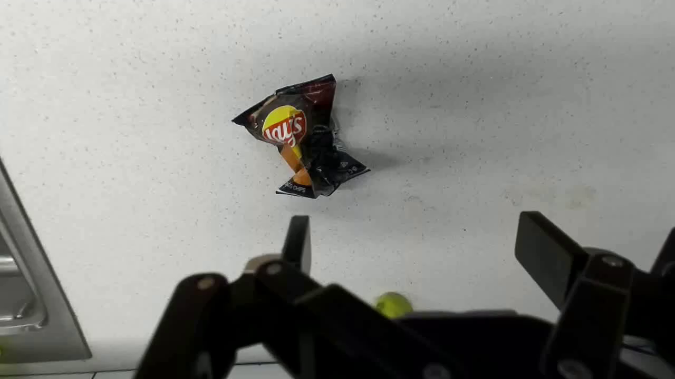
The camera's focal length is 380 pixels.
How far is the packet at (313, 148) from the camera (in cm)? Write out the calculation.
Physical span ≈ 12.8 cm
Endpoints: (277, 89), (336, 187)
Span in pixels = √((336 − 277)² + (187 − 89)²) = 114 px
Depth = focal length × physical span ÷ span in pixels = 380 × 12.8 ÷ 114 = 42.7 cm
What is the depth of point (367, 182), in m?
0.518
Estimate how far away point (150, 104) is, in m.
0.450
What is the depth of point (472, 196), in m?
0.537
